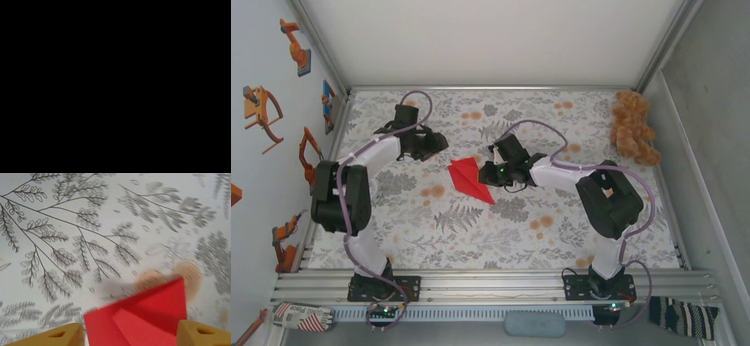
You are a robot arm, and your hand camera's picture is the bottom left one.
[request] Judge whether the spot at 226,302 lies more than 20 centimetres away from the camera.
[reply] yep
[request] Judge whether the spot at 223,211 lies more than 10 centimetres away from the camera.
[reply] yep
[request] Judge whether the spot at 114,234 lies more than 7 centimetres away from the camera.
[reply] yep
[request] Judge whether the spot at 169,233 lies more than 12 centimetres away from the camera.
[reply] yep
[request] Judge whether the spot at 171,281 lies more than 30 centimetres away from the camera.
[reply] nope
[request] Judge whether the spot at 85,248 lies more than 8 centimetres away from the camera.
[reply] yep
